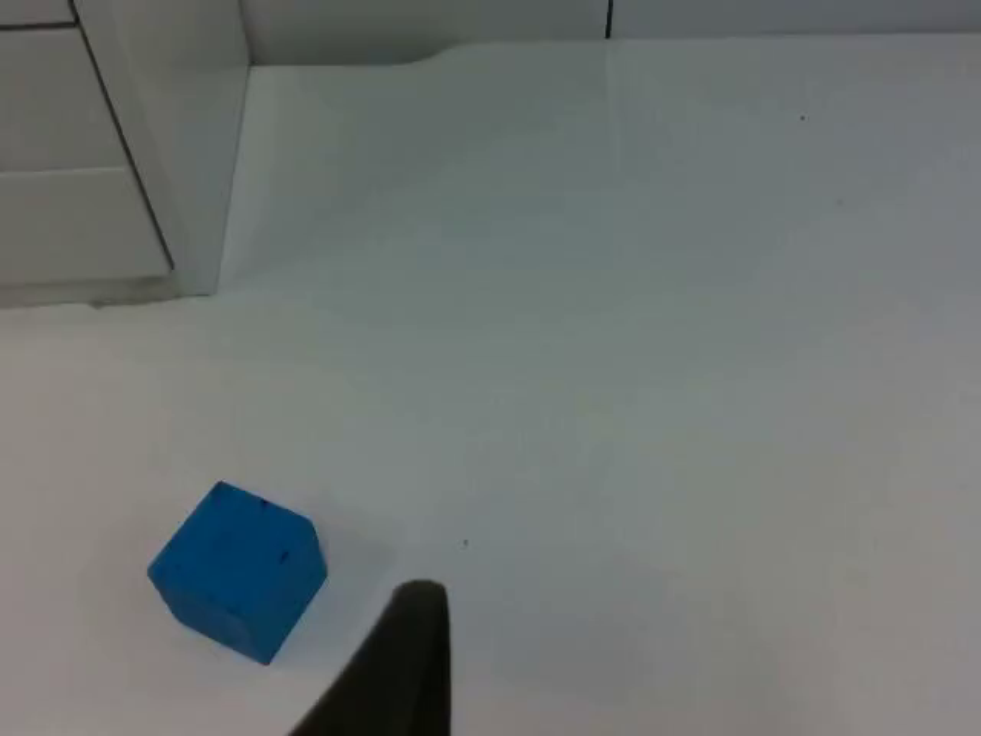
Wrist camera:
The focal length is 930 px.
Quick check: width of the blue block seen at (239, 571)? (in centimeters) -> 6.4 cm
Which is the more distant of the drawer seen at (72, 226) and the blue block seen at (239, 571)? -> The drawer
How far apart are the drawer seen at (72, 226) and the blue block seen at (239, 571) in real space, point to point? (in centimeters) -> 23.1 cm
